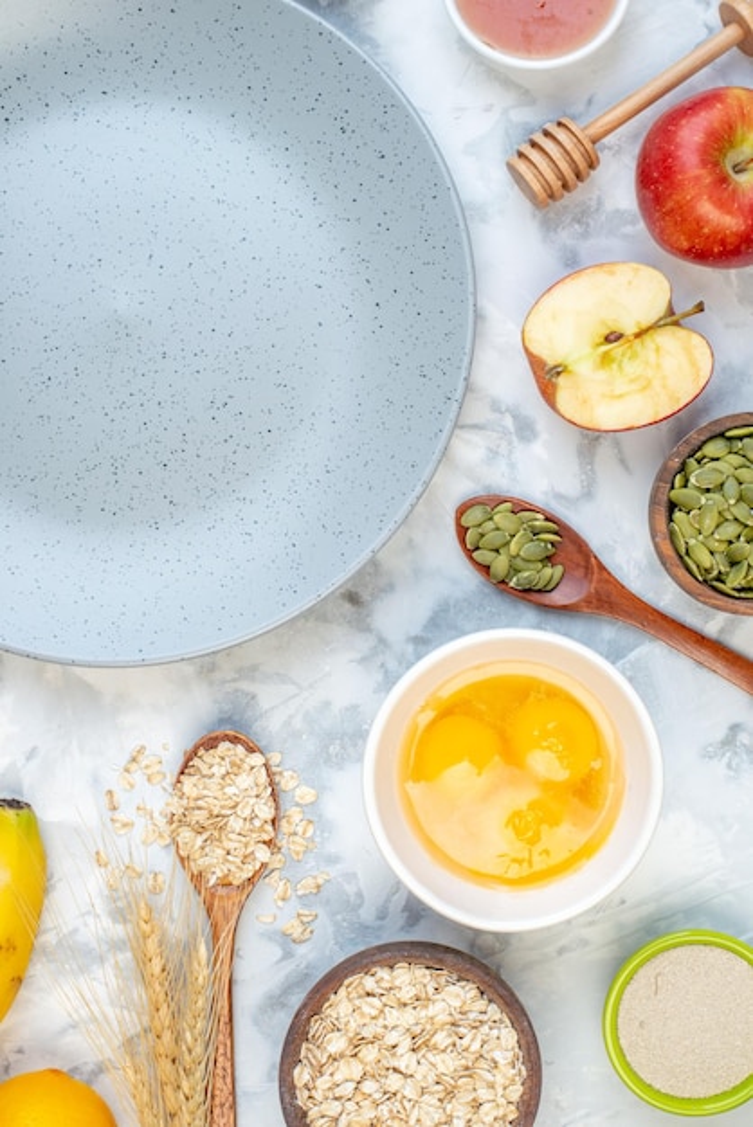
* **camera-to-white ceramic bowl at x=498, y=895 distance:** 78.3 cm
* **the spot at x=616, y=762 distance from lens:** 78.6 cm
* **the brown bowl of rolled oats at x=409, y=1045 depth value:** 78.7 cm
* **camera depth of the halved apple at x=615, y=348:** 77.0 cm
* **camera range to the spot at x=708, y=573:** 78.0 cm
